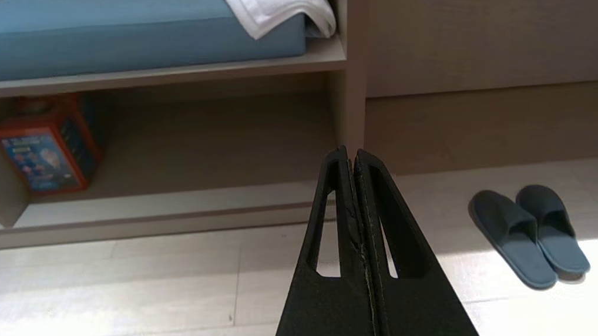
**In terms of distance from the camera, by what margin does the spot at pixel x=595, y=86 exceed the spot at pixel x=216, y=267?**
38.6 centimetres

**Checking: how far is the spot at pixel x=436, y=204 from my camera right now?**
95.3 centimetres

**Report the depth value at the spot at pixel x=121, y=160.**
106.4 centimetres

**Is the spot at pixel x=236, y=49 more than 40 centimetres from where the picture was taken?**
yep

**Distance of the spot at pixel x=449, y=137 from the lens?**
113.9 centimetres

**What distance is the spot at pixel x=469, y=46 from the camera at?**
120.1 centimetres

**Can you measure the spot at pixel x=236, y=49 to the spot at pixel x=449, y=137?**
74.5 centimetres

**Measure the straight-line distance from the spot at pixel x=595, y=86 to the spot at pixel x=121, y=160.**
156.4 centimetres

